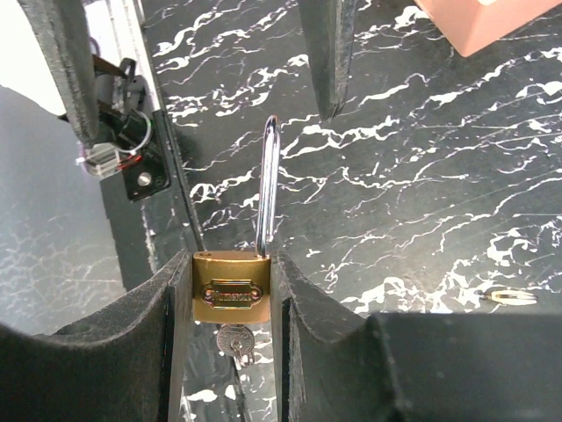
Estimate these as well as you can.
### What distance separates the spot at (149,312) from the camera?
8.2 centimetres

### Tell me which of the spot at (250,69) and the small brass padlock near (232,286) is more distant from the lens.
the spot at (250,69)

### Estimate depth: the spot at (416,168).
46.0 centimetres

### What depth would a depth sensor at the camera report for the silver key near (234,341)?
15.2 centimetres

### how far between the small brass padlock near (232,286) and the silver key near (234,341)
2.7 centimetres

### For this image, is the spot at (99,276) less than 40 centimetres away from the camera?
no

